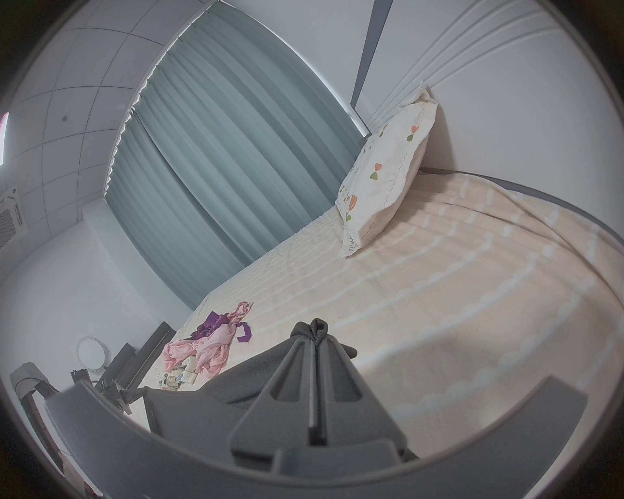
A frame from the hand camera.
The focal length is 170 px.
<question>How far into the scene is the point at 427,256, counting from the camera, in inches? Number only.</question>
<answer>10.3</answer>
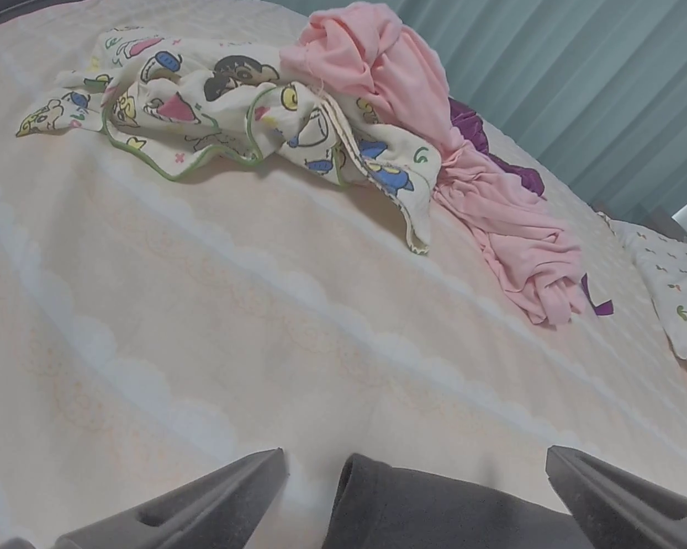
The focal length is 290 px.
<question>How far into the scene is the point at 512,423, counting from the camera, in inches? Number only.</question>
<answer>5.2</answer>
